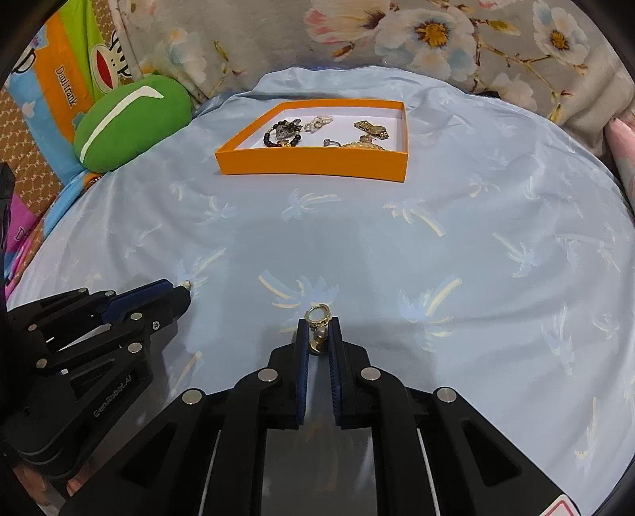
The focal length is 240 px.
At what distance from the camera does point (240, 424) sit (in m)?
0.055

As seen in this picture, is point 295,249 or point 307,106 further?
point 307,106

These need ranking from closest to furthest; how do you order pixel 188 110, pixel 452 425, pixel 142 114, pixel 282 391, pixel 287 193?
1. pixel 452 425
2. pixel 282 391
3. pixel 287 193
4. pixel 142 114
5. pixel 188 110

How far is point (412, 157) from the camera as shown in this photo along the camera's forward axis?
0.800ft

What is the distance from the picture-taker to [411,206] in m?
0.190

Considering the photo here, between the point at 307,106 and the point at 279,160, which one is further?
the point at 307,106

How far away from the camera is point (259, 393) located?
68mm

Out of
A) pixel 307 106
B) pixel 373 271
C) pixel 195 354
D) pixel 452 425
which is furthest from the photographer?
pixel 307 106

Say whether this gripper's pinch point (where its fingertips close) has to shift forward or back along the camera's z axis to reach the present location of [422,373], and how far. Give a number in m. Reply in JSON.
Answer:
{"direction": "back", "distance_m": 0.021}

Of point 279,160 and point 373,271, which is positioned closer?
point 373,271

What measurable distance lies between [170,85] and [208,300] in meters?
0.671

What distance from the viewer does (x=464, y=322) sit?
122 millimetres

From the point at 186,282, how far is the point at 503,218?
0.266 m

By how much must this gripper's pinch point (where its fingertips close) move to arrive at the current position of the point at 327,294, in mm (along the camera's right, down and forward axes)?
(4, -20, 16)

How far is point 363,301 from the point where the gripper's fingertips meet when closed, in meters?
0.031

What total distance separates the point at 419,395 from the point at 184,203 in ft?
0.882

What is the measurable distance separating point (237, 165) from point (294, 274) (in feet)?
0.540

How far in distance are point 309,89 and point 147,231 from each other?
400mm

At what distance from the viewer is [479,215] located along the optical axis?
0.174 metres

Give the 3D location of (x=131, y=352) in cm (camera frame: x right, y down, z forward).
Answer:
(-8.0, 3.6, 7.7)

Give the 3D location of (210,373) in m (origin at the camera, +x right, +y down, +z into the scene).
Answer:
(-0.061, 0.060, 0.119)

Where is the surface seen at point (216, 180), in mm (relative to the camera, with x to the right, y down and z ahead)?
(-119, -100, 254)

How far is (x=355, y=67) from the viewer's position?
402 mm

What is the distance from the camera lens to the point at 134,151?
41.6 centimetres

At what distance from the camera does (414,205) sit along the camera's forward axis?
19.0cm

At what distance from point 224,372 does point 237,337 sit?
2.2 cm

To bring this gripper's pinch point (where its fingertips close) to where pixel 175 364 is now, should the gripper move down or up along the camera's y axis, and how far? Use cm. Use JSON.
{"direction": "down", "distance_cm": 2.3}
